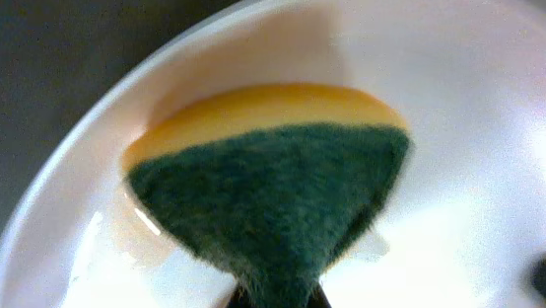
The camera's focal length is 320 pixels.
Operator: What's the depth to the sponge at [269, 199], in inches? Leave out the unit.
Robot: 2.7
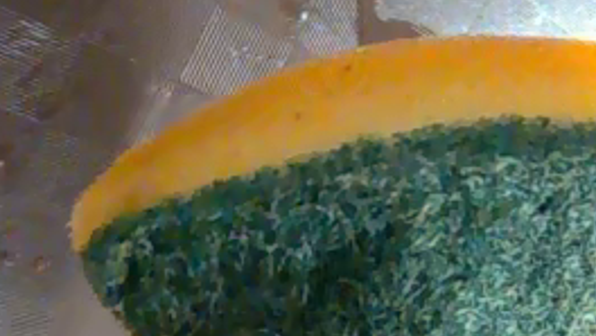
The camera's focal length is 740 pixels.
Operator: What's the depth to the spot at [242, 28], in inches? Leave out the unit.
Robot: 4.4
